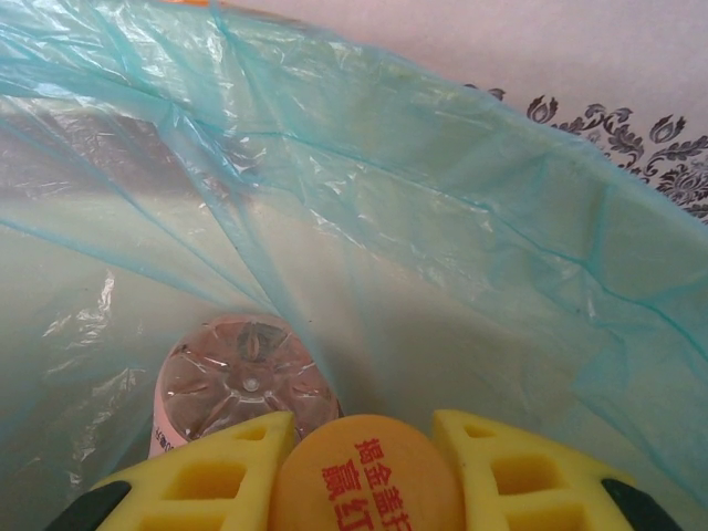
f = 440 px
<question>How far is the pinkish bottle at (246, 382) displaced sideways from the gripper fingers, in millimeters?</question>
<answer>34 mm to the left.</answer>
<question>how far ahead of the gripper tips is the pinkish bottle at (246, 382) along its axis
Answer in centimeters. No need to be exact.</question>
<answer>Around 4 cm forward.</answer>
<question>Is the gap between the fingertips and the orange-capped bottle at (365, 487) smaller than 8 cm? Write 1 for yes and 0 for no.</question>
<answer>1</answer>
